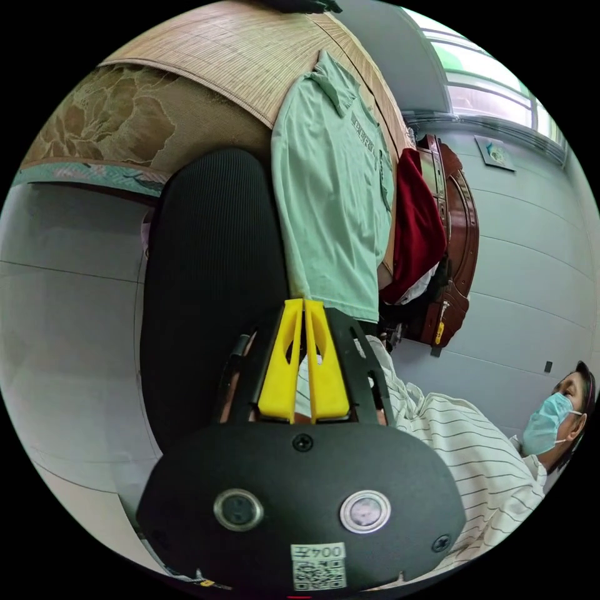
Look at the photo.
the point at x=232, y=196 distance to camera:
17 cm.
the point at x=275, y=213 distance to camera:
22 cm.
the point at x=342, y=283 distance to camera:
41 cm.
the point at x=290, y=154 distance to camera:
22 cm.
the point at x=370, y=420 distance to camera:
6 cm.
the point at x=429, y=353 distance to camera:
152 cm.
